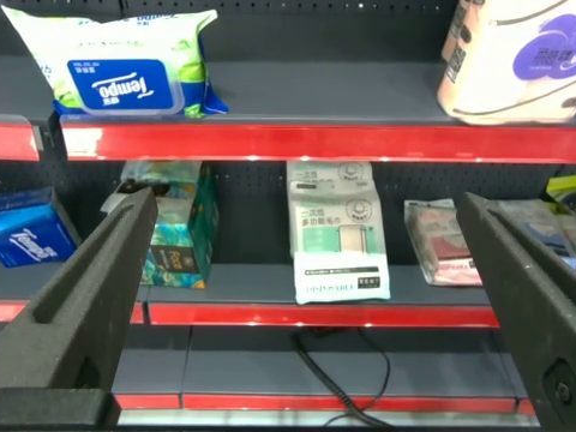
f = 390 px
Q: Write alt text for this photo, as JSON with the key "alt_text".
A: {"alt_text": "Packaged goods on dark shelves with red front edges, seen between the dark jaws of a gripper"}
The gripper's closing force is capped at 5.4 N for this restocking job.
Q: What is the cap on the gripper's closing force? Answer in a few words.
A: 5.4 N
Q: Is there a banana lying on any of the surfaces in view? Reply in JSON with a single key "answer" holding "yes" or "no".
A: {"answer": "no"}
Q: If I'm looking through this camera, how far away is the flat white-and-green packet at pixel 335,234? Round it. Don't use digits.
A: seventy-three centimetres
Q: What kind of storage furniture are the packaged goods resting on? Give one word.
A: Shelves
